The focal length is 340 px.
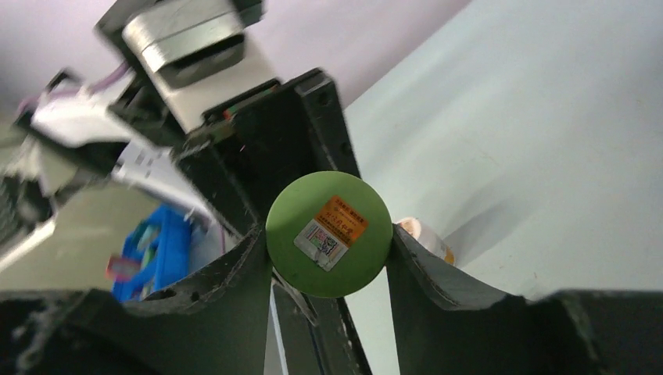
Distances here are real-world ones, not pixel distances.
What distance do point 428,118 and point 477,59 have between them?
0.147 m

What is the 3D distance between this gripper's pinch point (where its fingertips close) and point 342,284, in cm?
3.4

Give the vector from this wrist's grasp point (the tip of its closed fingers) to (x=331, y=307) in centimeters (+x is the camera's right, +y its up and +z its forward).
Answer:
(-0.5, -17.3, 39.0)

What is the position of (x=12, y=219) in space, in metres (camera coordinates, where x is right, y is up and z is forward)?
(-0.632, -0.061, 0.654)

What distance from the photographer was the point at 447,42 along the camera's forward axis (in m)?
0.709

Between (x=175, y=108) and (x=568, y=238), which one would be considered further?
(x=568, y=238)

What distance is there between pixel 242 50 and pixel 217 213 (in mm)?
86

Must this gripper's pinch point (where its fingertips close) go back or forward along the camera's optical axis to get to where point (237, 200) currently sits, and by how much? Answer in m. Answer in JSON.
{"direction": "forward", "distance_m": 0.033}

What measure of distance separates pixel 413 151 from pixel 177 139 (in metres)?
0.430

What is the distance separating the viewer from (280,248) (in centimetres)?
12.4

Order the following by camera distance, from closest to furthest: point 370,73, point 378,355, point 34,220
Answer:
point 378,355
point 34,220
point 370,73

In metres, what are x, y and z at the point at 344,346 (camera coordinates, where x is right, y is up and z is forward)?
(0.015, -0.231, 0.491)

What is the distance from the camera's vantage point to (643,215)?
1.178ft

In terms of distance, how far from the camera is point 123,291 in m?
0.865

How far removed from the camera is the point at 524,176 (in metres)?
0.462

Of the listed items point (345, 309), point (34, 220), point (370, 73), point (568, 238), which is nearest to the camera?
point (568, 238)

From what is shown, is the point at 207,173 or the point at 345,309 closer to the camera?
the point at 207,173

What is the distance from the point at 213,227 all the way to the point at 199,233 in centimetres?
6.2

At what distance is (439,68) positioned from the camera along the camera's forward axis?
682mm

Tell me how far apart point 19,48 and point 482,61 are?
0.847 metres

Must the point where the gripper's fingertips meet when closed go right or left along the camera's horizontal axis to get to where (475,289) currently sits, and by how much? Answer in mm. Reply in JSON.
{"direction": "right", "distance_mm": 32}

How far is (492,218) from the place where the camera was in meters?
0.459

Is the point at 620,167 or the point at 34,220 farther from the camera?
the point at 34,220

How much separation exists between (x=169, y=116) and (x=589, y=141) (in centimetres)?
49.2

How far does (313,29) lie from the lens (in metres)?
0.724

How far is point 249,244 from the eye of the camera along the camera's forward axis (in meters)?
0.112

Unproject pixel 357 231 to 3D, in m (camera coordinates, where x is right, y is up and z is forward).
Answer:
(0.009, -0.016, 0.125)
